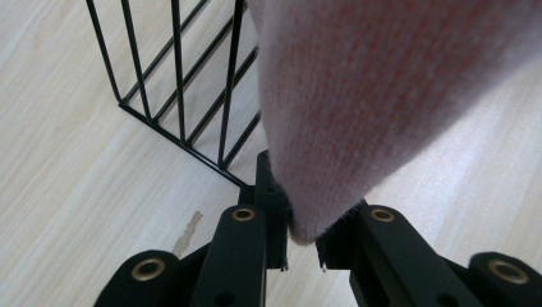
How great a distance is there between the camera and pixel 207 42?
225 millimetres

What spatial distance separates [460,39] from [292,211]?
0.06 metres

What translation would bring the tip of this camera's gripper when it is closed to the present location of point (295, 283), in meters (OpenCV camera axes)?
(0.007, 0.079, 0.071)

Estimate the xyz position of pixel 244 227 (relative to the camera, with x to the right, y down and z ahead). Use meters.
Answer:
(-0.007, 0.018, 0.069)

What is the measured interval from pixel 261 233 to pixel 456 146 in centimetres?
19.0

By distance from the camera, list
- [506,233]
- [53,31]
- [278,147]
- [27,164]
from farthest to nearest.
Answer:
[53,31] → [27,164] → [506,233] → [278,147]

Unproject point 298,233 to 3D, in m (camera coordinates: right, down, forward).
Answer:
(0.008, 0.024, 0.084)

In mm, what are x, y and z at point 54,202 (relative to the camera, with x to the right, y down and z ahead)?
(-162, 37, 205)

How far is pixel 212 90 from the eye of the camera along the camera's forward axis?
21.7 cm

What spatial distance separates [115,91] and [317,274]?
19.5 cm

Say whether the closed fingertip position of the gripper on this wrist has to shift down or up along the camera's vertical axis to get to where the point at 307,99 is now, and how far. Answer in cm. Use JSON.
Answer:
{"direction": "up", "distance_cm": 1.9}

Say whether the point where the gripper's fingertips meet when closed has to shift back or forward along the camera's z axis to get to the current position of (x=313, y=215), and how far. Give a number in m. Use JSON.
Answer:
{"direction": "back", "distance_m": 0.037}

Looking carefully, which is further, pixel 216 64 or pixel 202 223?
pixel 216 64

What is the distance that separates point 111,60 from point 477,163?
0.29m

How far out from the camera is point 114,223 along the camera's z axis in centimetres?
19.9

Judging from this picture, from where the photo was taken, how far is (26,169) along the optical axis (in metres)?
0.21

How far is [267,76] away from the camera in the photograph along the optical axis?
6.5cm

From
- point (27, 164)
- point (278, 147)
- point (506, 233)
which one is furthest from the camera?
point (27, 164)

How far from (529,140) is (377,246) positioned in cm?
21.1

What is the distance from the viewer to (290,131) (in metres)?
0.07

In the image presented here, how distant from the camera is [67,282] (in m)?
0.19

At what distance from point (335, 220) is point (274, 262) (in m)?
0.02

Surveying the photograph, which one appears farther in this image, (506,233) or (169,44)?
(169,44)

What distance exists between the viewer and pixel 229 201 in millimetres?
198

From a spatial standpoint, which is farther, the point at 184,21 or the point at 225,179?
the point at 184,21

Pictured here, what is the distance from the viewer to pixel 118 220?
0.20 m

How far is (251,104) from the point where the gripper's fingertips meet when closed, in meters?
0.11
